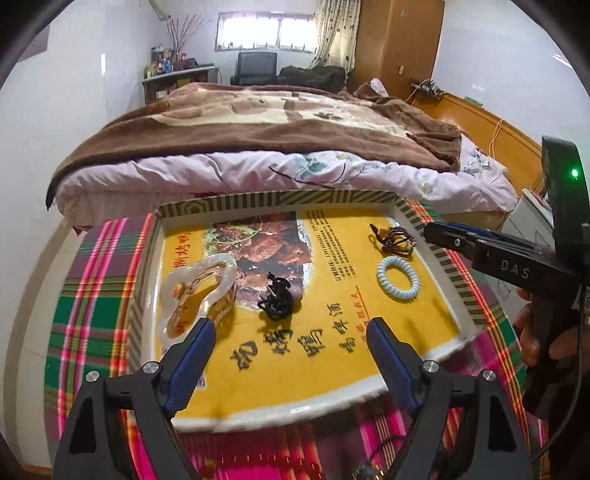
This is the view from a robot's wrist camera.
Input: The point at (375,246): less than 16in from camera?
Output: Yes.
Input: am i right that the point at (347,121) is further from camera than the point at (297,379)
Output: Yes.
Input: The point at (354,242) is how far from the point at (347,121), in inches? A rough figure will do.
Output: 35in.
